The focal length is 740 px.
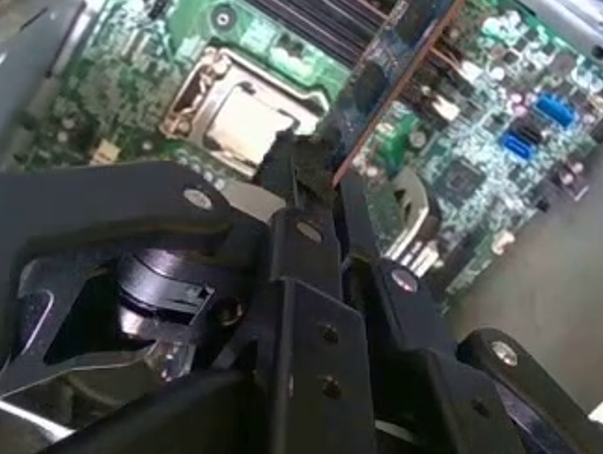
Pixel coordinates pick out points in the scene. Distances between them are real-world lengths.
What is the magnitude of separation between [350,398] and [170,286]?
36 mm

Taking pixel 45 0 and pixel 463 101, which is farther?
pixel 463 101

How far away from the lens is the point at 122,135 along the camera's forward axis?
37.0 centimetres

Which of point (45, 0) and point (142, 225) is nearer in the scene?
point (142, 225)

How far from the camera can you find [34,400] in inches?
10.91

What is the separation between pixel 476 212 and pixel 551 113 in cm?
6.5

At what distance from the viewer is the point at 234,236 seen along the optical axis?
0.381 feet

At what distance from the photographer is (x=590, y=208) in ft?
1.198

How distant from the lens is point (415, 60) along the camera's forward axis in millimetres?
143

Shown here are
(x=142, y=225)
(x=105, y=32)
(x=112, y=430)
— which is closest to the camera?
(x=112, y=430)

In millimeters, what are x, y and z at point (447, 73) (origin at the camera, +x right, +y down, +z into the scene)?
(68, -72, 346)

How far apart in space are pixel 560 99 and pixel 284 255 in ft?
0.976

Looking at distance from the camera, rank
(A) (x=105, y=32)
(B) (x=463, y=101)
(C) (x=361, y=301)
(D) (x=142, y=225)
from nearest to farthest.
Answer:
(D) (x=142, y=225), (C) (x=361, y=301), (A) (x=105, y=32), (B) (x=463, y=101)

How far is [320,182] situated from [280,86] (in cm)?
22.2

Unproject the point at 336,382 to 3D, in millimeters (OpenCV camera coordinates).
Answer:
(4, 18, 84)

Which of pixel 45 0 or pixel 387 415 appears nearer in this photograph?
pixel 387 415

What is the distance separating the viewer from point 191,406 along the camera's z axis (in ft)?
0.260

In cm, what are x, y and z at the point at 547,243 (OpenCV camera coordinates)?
(12.7, 0.9, 38.3)

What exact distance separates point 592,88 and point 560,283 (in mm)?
96

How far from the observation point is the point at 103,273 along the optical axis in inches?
4.13

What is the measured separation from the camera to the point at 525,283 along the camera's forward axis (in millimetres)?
384

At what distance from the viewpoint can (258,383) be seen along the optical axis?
0.278ft
